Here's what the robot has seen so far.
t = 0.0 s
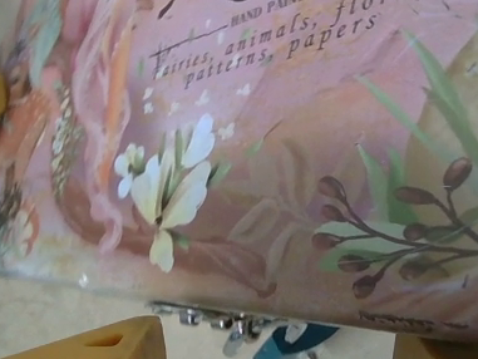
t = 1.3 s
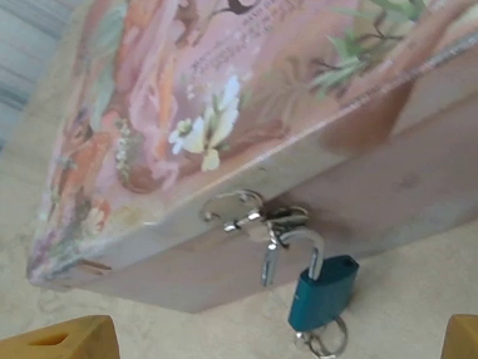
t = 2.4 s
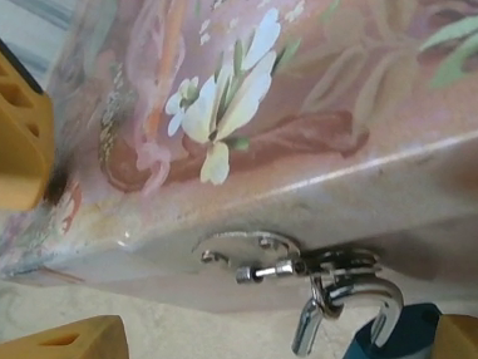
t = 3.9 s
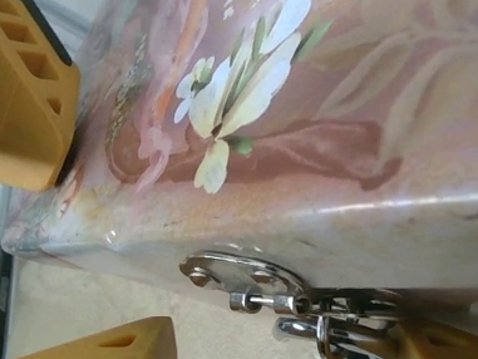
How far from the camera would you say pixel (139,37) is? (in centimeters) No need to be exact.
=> 13
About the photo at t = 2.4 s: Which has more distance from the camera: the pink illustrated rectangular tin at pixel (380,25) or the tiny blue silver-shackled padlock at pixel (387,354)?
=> tiny blue silver-shackled padlock
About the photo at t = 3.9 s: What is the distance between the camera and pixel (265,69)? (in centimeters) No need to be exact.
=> 7
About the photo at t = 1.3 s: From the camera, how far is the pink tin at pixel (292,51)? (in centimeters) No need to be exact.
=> 14
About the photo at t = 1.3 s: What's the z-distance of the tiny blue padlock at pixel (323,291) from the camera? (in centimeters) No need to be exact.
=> 18
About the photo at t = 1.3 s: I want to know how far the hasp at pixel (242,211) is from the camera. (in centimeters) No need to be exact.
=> 15
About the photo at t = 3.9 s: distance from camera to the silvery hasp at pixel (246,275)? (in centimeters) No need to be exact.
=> 7
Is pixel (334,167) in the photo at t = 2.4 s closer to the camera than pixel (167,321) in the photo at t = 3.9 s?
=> yes
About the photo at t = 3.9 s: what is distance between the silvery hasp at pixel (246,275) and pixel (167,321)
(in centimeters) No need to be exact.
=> 3
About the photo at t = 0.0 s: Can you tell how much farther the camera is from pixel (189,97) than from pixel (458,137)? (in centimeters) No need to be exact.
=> 4
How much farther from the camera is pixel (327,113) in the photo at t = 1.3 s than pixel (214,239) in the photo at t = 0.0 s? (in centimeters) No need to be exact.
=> 2
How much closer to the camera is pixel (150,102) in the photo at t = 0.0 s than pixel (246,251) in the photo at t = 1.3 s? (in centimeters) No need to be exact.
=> 6
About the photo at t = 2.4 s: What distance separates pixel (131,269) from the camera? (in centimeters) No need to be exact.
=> 11
